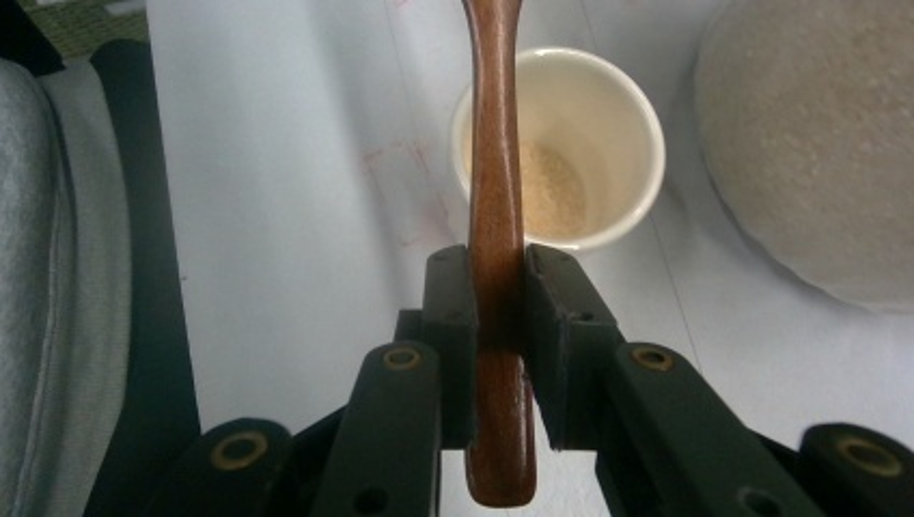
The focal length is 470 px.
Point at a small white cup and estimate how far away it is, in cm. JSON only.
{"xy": [578, 138], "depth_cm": 17.6}
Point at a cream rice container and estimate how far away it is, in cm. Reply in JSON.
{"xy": [809, 151], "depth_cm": 13.8}
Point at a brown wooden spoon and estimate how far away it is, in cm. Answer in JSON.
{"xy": [496, 203], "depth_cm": 9.4}
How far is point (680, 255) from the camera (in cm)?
20.2
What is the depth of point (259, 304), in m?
0.19
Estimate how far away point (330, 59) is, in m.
0.21
